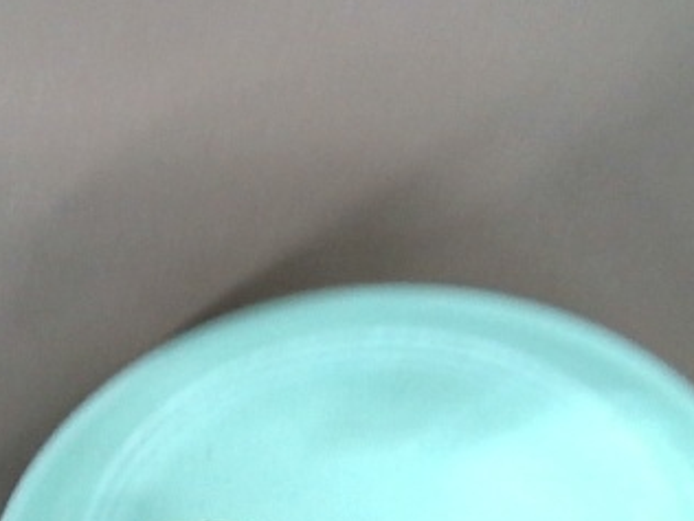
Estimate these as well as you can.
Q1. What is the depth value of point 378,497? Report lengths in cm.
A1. It's roughly 21.9 centimeters from the lens.

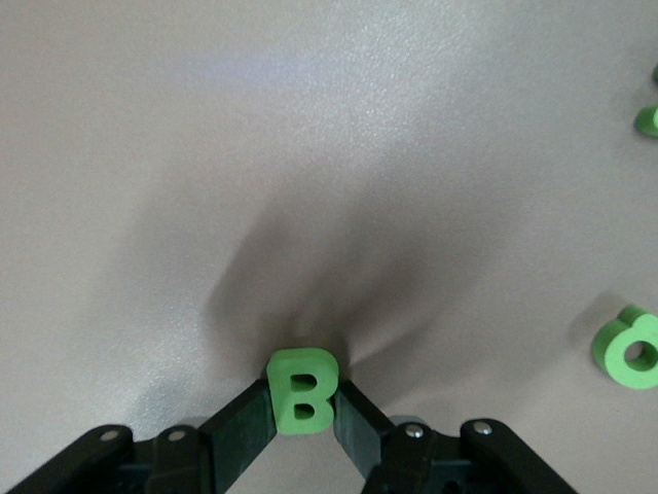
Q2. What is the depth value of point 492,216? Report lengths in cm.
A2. It's roughly 13.3 centimeters from the lens.

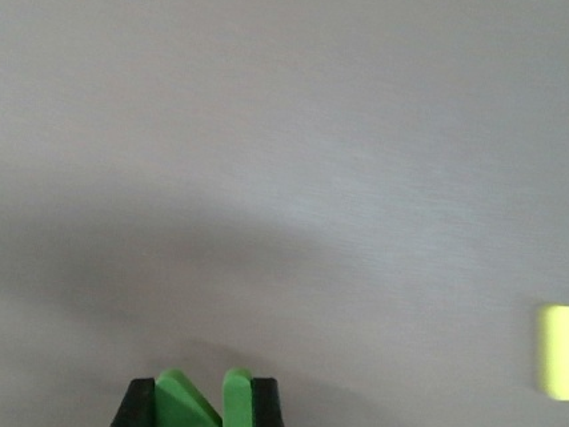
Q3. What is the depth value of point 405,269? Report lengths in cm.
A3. It's roughly 19.4 centimeters from the lens.

